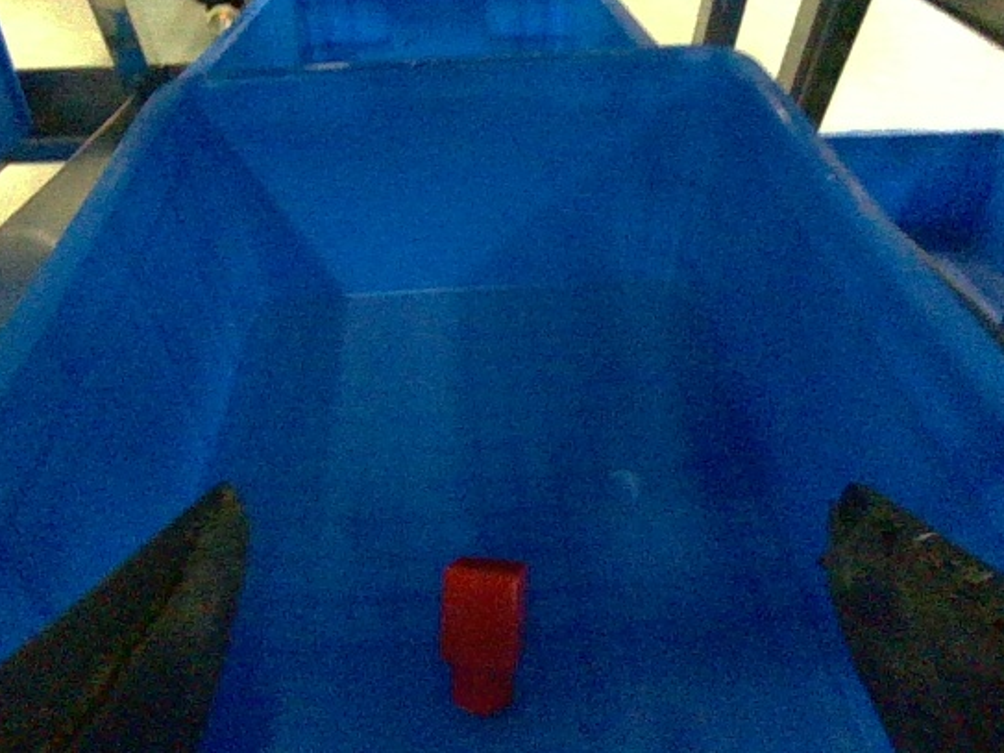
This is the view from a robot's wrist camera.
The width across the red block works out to 31mm.
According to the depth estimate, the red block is 280mm from the camera.
